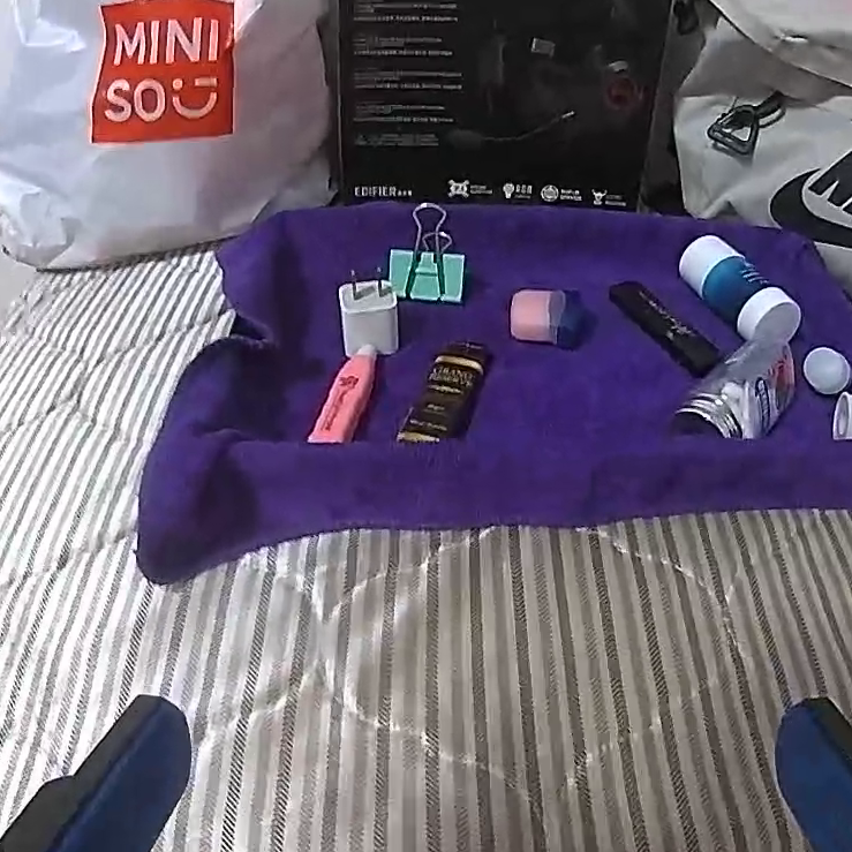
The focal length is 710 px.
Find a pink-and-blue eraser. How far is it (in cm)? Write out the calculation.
Pixel: (545, 316)
Opposite edges: (509, 315), (583, 320)
Size in the image = √((583 - 509)² + (320 - 315)²) = 74 px
Real size ≈ 3.8 cm
Distance from the camera = focal length · real size / size in the image = 710 · 3.8 / 74 = 36.5 cm
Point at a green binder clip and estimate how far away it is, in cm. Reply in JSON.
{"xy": [429, 269], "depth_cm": 37.1}
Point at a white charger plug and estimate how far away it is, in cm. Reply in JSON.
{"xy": [367, 313], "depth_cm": 32.7}
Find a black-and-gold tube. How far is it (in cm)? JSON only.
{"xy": [446, 389], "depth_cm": 31.5}
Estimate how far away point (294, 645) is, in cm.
24.2
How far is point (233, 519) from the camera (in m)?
0.26
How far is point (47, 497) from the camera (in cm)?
28.0
